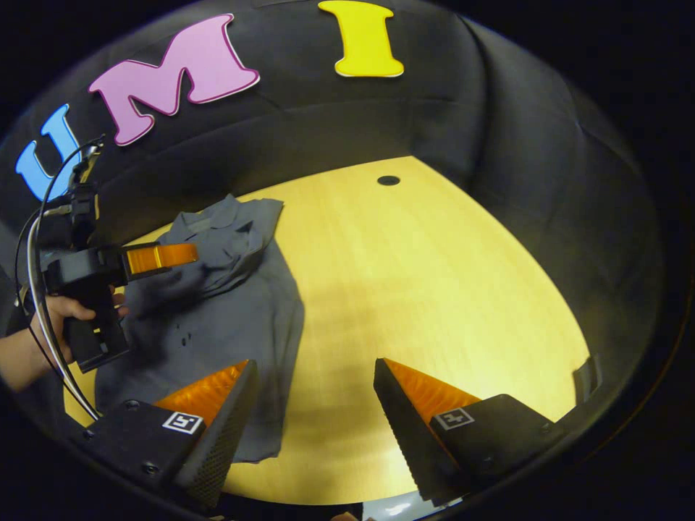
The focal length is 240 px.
Q: how far past the point at (134, 286) is the point at (255, 189), depth-wise
(in cm) Round it.
A: 26 cm.
Q: Depth of the point at (465, 205) from the viewer? (in cm) Round it.
A: 42 cm.
Q: Can you tell if the point at (187, 200) is more than 40 cm away from the camera? Yes or no?
A: Yes.
Q: Going by depth from the camera, is the point at (328, 160) the nearer one relative to the point at (235, 396)? Yes or no?
A: No.
Q: From the camera, how far is the point at (160, 336)? (in cm) Round it.
A: 28 cm.
Q: What distance is there between the point at (187, 200) and the point at (160, 336)? (in cm) Round it.
A: 45 cm.
Q: How far apart are the point at (255, 189) and the point at (465, 205) in real space, point to point? (in cm) Round it.
A: 54 cm.
Q: How distant is the point at (328, 160) from the point at (235, 396)? (in cm) Round it.
A: 62 cm.
